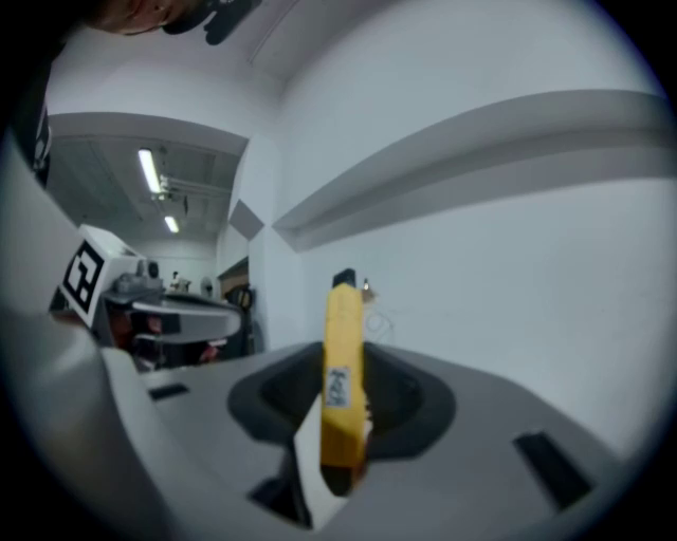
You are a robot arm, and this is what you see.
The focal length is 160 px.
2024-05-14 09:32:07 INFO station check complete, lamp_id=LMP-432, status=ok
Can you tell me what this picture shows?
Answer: A fisheye view from a gripper shows a yellow utility knife standing upright in front of a plain white wall, with a room and other equipment visible to the left.
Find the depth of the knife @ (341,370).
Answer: roughly 4.0 inches
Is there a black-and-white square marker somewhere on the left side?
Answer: Yes, there is.
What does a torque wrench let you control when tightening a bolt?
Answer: How much torque is applied
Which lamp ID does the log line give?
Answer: LMP-432
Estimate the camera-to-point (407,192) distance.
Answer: roughly 18.0 inches
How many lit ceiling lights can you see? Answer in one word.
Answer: Two
